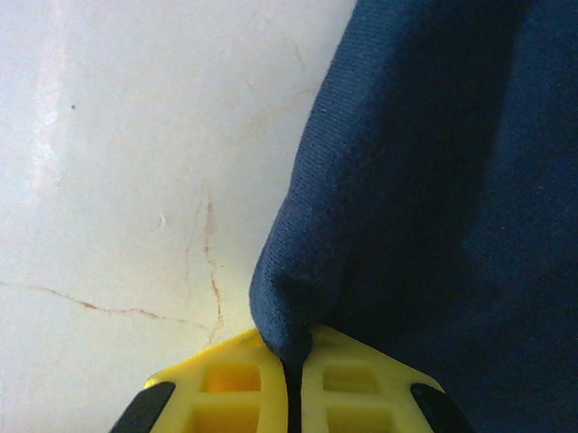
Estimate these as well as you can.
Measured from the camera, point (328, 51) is 7.8 centimetres away.
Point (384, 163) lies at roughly 7.6 centimetres from the camera.
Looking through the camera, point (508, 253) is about 9.1 centimetres away.
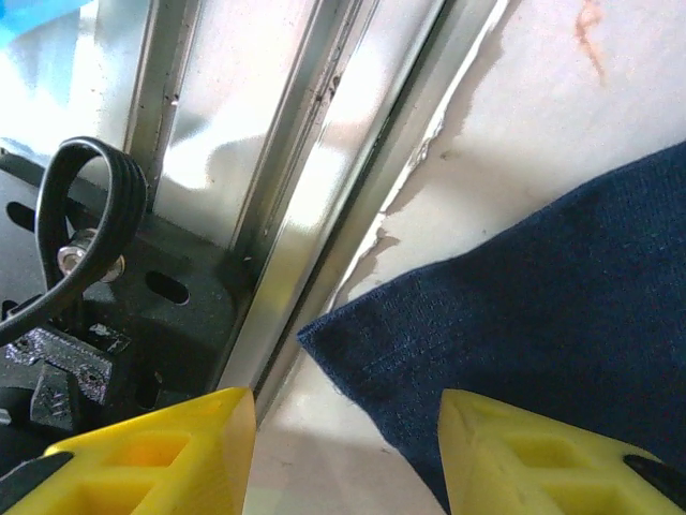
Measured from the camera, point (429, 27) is 7.1 centimetres away.
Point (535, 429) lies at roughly 7.2 centimetres from the camera.
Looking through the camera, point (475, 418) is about 7.5 centimetres away.
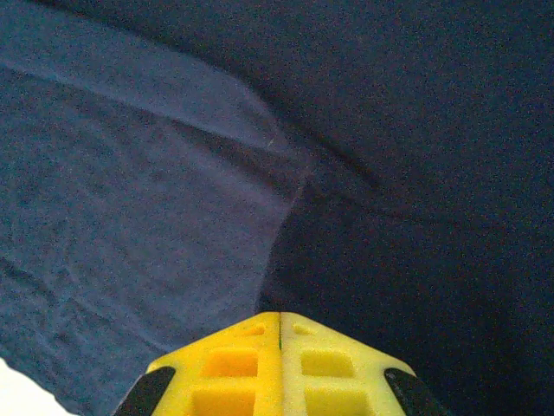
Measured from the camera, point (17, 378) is 33.9 centimetres away.
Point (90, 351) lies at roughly 27.2 centimetres from the camera.
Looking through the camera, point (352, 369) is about 6.8 centimetres away.
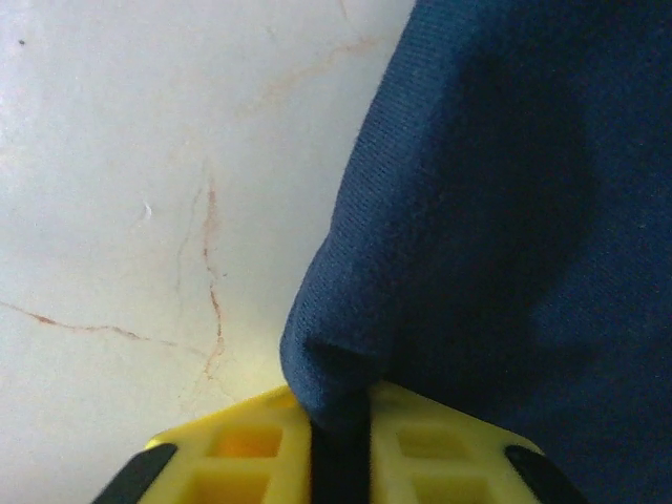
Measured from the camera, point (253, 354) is 9.2 centimetres away.
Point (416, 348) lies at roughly 9.0 centimetres from the camera.
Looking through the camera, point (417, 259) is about 7.5 centimetres away.
